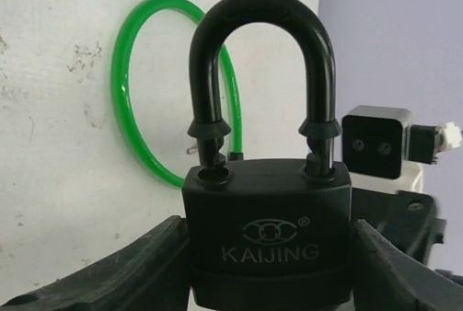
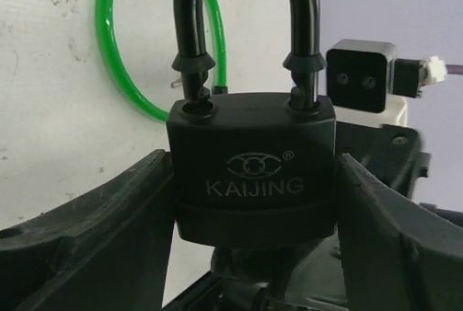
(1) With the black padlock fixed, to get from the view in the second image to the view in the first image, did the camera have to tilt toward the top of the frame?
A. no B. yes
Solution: B. yes
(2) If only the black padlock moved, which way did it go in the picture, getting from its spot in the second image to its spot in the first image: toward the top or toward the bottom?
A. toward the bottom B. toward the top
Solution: A. toward the bottom
